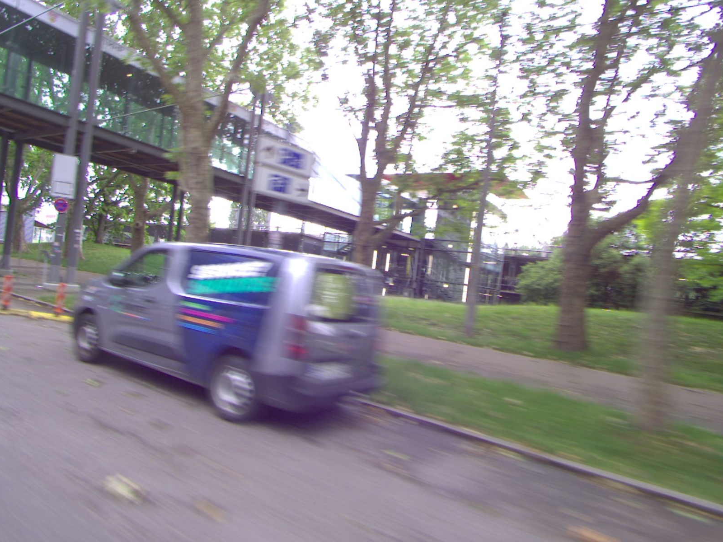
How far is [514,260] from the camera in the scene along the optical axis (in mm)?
37924

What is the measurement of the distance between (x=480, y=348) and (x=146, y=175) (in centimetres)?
1718

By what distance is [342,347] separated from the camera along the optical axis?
15.3 ft

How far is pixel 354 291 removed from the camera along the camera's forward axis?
16.5 feet

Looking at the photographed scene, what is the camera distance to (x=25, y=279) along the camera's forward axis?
56.2ft

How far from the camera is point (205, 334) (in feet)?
16.0

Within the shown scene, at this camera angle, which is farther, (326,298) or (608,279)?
(608,279)

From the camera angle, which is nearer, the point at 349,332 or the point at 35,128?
the point at 349,332

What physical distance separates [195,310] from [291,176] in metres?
4.18

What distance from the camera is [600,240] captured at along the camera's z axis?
38.2ft

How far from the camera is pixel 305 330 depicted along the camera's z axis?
4.35 meters

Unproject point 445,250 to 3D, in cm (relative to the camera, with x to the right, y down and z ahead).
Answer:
(631, -145, 3315)

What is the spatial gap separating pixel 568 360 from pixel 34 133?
60.6ft

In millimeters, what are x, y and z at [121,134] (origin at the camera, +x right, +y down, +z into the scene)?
(-7888, -4305, 15080)

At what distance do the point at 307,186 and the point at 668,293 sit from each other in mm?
6194

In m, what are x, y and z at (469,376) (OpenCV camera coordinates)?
(1.90, 1.78, 7.75)

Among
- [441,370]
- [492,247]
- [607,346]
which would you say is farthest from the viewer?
[492,247]

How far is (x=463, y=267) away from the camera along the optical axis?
33.9 metres

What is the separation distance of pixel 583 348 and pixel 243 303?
1042 centimetres

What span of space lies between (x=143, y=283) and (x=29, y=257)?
29799mm

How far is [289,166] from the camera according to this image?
27.9 feet

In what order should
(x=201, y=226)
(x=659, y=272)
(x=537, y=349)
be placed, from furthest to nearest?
(x=537, y=349), (x=201, y=226), (x=659, y=272)

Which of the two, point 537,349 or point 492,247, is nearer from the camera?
point 537,349
